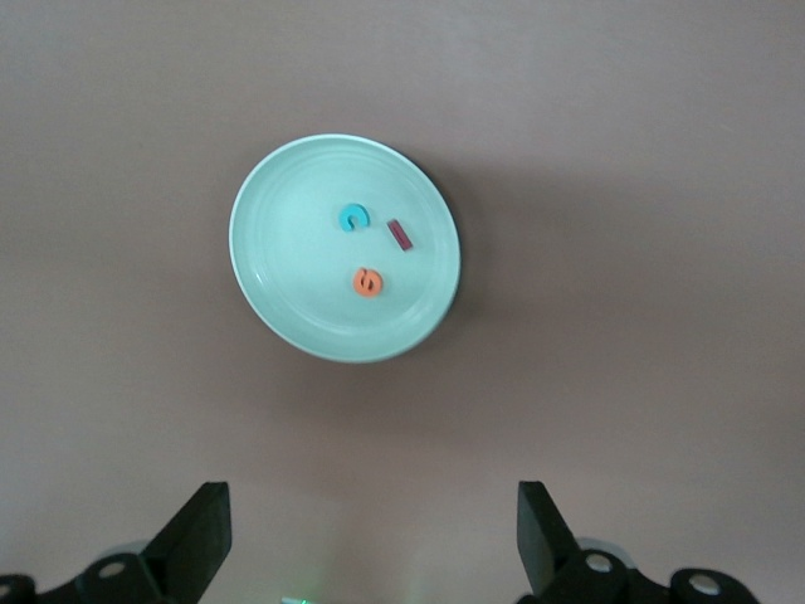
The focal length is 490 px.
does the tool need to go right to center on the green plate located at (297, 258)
no
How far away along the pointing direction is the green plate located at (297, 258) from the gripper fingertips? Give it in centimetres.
27.6 centimetres
